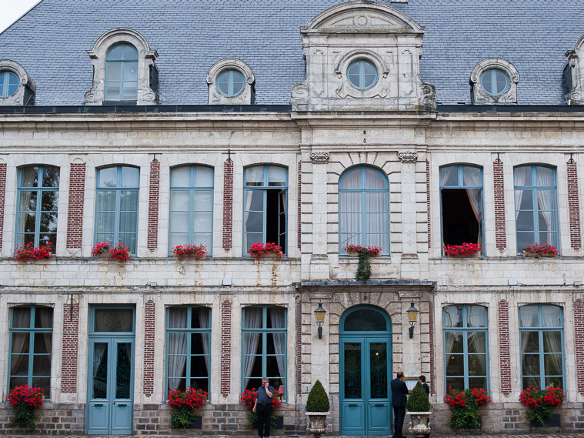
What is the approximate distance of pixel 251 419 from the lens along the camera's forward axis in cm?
1774

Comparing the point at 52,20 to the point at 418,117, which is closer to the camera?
the point at 418,117

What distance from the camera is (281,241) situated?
18.6 m

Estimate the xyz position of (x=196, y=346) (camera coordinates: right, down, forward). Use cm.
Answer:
(-211, 284, 1836)

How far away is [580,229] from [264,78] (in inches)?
332

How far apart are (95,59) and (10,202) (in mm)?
3846

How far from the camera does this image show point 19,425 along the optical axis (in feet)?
59.5

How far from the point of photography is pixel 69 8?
23.0 meters

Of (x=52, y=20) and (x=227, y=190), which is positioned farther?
(x=52, y=20)

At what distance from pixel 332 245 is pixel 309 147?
2.31 meters

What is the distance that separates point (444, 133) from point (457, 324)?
172 inches

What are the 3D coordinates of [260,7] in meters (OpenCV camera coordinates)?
(-0.88, -5.92, 22.57)

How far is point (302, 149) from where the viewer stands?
18499 mm

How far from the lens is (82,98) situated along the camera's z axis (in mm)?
20011

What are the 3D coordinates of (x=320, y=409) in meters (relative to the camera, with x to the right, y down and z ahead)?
(0.60, 3.93, 16.94)

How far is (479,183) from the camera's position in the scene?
60.9 feet

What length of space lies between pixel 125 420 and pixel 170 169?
5.66 metres

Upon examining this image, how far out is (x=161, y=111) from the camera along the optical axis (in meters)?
18.9

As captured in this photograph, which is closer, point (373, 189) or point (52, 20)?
point (373, 189)

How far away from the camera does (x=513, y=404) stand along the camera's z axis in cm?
1757

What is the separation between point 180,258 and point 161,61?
551cm
